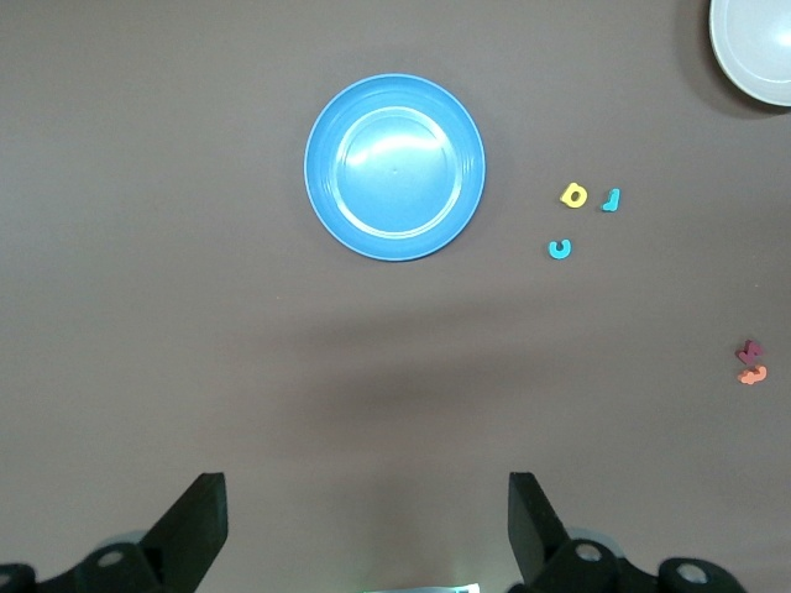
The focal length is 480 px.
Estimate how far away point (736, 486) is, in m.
0.614
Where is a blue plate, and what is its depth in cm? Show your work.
Location: (393, 153)
Edges: (329, 102), (459, 231)
Span in the image = √((459 - 329)² + (231 - 102)²) = 183 px
True span ≈ 19.9 cm
Distance = focal length × true span / span in the image = 480 × 19.9 / 183 = 52.2 cm
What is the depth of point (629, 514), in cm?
62.6
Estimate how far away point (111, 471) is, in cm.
63.0
